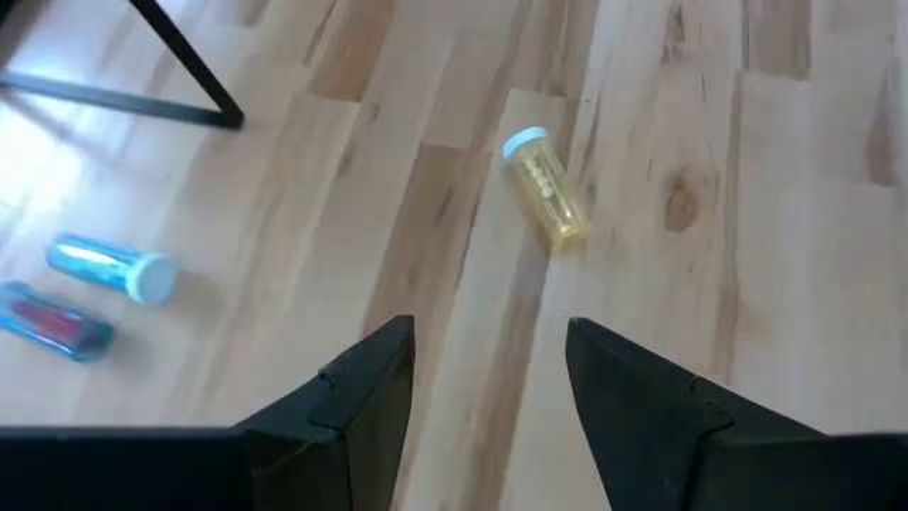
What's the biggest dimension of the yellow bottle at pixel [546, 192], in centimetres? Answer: 6.7
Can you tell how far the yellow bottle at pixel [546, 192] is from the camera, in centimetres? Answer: 24.8
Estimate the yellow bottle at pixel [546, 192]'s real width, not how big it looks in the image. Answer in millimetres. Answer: 25
